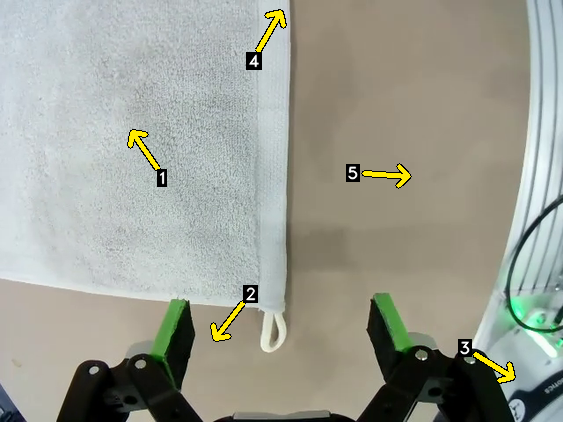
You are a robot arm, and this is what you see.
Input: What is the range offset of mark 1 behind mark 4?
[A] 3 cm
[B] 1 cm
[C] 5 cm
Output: A
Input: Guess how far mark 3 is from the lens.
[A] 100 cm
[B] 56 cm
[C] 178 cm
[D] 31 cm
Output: D
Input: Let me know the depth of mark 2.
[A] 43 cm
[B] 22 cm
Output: B
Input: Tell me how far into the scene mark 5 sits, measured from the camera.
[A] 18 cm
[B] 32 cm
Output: A
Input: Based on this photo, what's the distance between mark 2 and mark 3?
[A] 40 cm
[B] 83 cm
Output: A
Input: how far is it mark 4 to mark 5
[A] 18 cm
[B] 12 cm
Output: B
